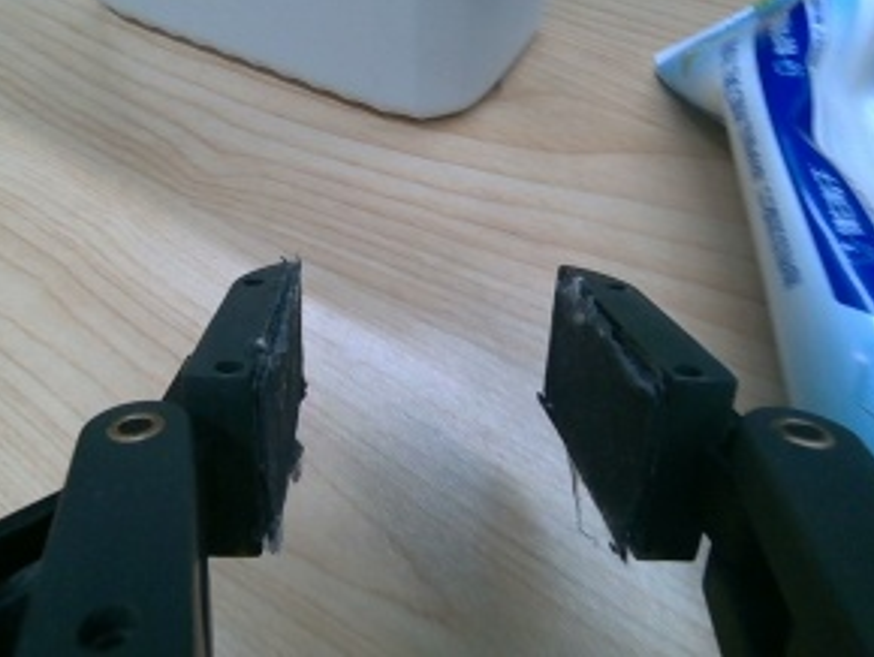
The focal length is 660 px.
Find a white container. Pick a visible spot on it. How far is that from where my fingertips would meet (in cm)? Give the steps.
Where the fingertips would meet: pixel (424, 333), depth ≈ 11.2 cm
White container: pixel (390, 16), depth ≈ 15.4 cm
Forward = object depth - fingertip depth = 15.4 - 11.2 = 4.2 cm
Right of the fingertips ≈ -0.5 cm
Down from the fingertips ≈ -7.2 cm
Straight-line distance = √(forward² + right² + down²) = √(4.2² + (-0.5)² + (-7.2)²) = 8.4 cm
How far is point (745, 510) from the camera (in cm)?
6.5
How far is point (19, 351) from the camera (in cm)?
14.5
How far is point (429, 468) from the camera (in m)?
0.126
